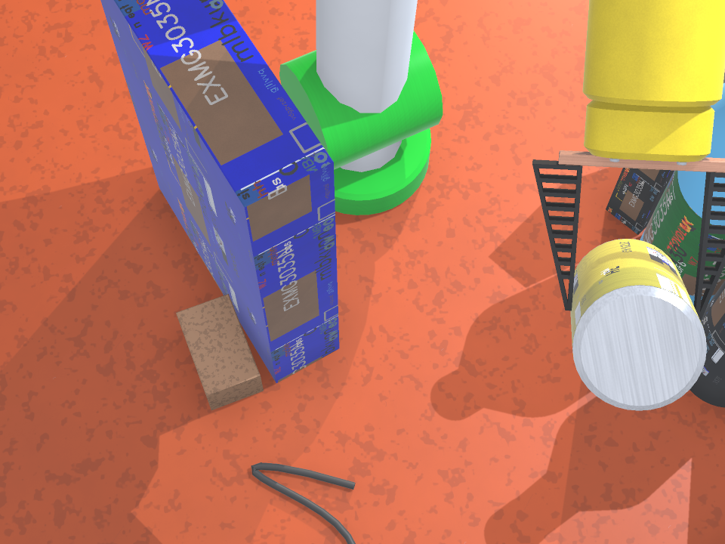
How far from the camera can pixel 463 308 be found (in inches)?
38.75

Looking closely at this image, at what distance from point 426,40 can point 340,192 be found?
206 millimetres

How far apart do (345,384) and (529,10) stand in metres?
0.42

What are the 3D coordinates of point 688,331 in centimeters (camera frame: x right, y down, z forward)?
(16.2, 2.9, 56.9)

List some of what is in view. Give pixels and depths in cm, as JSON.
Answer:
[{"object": "box", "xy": [236, 171], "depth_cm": 68.5}]

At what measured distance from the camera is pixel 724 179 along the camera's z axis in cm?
79.6

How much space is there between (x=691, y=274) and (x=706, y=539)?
8.21 inches

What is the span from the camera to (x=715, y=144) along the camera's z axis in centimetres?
78.3

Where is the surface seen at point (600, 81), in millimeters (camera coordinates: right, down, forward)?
(121, -97, 585)

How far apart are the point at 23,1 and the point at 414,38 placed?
16.79 inches

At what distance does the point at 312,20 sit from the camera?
111.2cm

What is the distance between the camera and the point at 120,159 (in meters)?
1.04

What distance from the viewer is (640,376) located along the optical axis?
1.896 feet

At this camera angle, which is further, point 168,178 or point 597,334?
point 168,178

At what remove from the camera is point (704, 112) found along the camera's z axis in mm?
587

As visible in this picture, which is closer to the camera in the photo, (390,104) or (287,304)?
(287,304)

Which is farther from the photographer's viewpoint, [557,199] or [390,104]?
[557,199]

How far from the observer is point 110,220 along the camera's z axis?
1.02m
